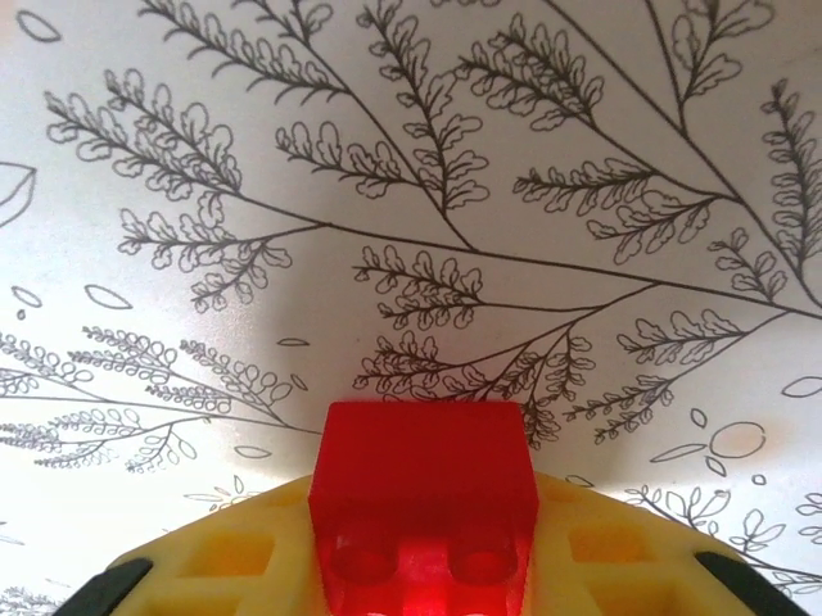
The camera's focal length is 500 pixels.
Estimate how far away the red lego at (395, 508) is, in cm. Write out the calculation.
Real size ≈ 3.3 cm
Endpoints: (311, 508), (537, 508)
Size in the image = 537 - 311 = 226 px
Depth = focal length * real size / size in the image = 500 * 3.3 / 226 = 7.3 cm
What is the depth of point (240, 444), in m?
0.092
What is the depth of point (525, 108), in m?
0.061
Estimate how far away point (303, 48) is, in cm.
5.9
